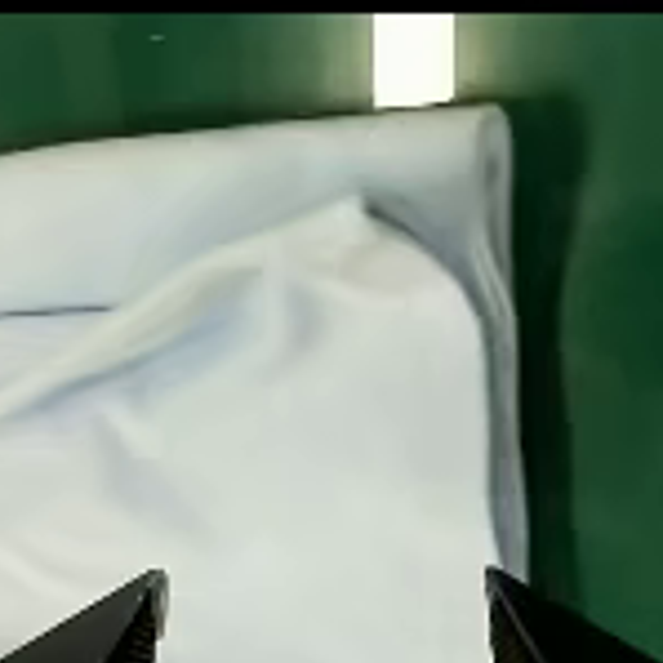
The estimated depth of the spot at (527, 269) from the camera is 0.227 metres.
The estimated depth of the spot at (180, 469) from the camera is 0.279 metres.
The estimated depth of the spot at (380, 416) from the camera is 0.247 metres.
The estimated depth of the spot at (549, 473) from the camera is 0.240 metres.
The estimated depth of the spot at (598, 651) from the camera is 0.128 metres.
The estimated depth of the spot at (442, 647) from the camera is 0.261 metres.
